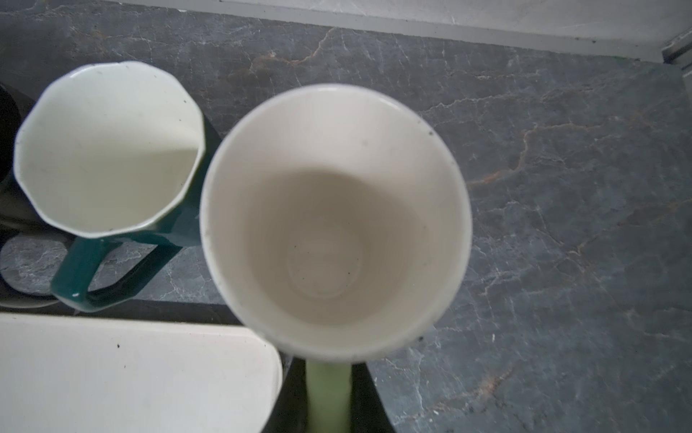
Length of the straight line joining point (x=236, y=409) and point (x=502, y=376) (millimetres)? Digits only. 226
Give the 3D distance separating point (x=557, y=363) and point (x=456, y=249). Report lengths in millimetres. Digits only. 247
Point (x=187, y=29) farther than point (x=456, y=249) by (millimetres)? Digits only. 185
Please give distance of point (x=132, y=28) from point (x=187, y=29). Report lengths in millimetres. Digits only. 56
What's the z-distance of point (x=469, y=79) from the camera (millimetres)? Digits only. 269
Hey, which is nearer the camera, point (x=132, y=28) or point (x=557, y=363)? point (x=557, y=363)
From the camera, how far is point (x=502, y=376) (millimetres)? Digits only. 213
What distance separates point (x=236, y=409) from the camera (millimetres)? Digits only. 193
